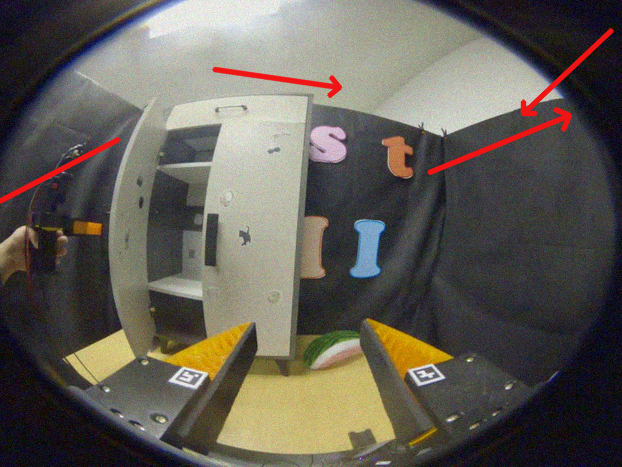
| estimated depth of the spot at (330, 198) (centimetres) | 94.0 |
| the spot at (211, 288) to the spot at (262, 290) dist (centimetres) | 14.9 |
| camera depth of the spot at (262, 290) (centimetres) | 54.2 |
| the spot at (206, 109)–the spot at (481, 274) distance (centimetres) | 136.8 |
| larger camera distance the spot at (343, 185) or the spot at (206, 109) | spot at (343, 185) |
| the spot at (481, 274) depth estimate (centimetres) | 71.2 |
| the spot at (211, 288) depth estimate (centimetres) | 51.9 |
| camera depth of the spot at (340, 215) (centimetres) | 95.1 |
